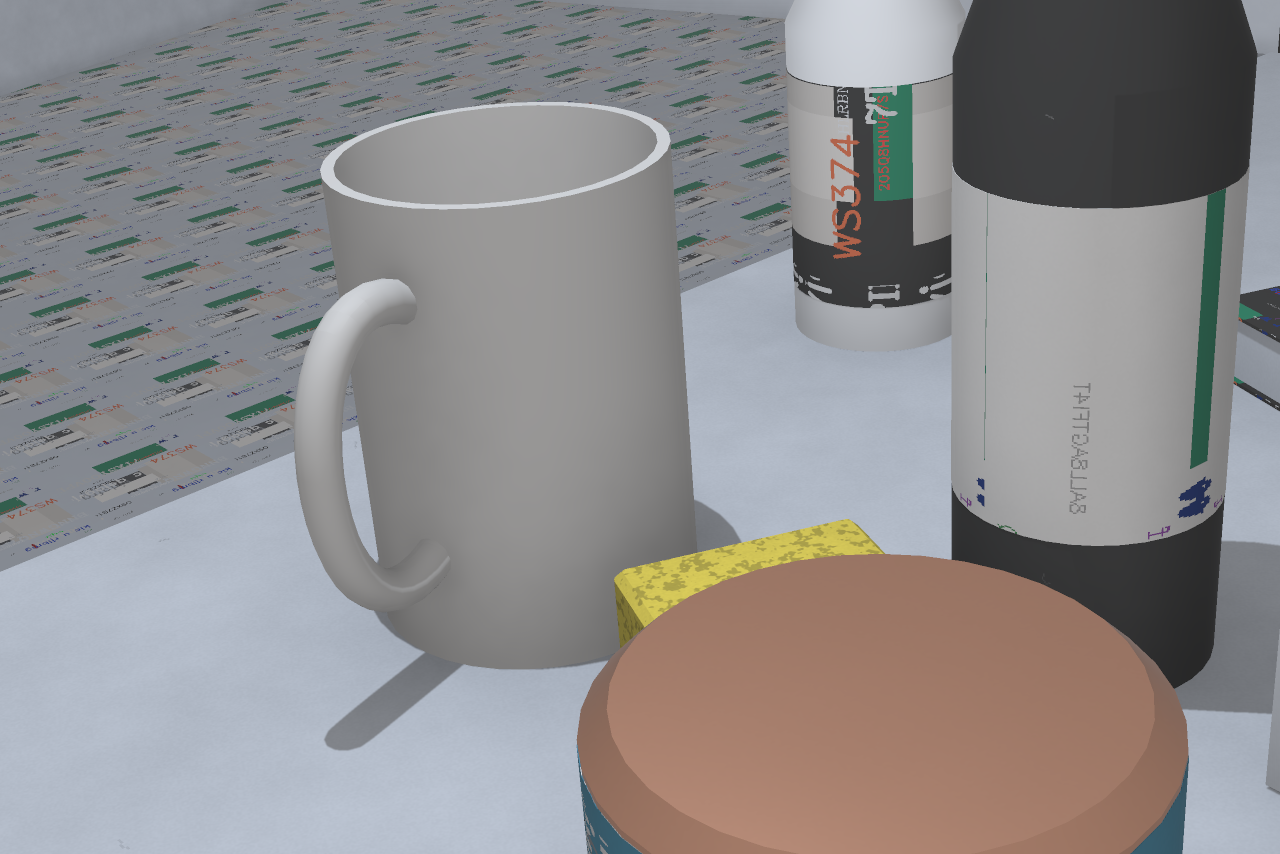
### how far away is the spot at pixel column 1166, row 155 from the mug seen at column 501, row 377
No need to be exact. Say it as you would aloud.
Fifteen centimetres.

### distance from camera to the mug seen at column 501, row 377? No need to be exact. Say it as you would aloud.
Forty-one centimetres.

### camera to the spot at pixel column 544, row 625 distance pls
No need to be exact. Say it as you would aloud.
Forty-three centimetres.

